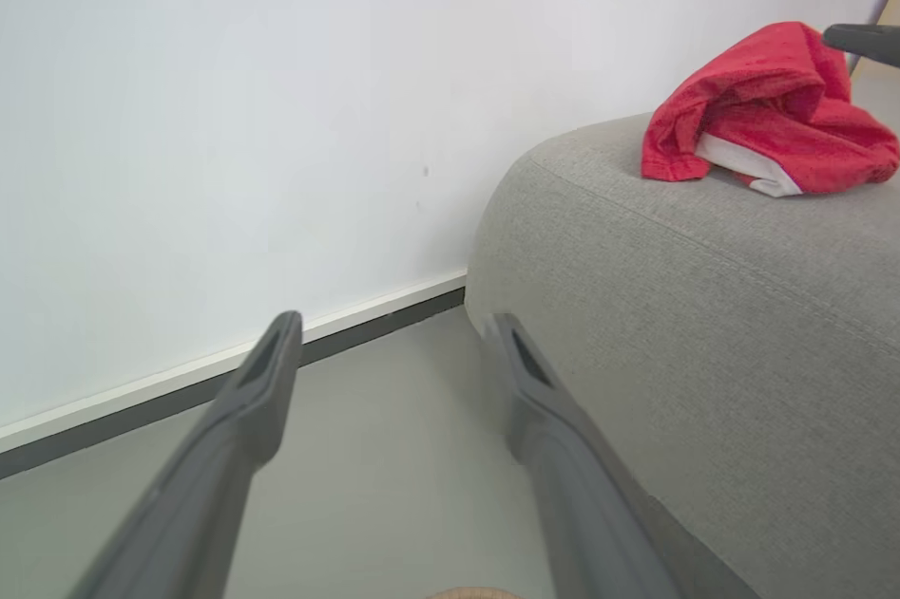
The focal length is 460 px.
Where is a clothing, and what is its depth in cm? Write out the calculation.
Location: (770, 111)
Edges: (770, 25), (770, 195)
Span in the image = 195 - 25 = 170 px
Actual span ≈ 13.5 cm
Depth = focal length · actual span / span in the image = 460 · 13.5 / 170 = 36.5 cm
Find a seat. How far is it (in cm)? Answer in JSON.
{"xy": [733, 308], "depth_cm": 33.1}
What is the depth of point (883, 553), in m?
0.274
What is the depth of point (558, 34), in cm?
59.4
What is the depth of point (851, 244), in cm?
31.4
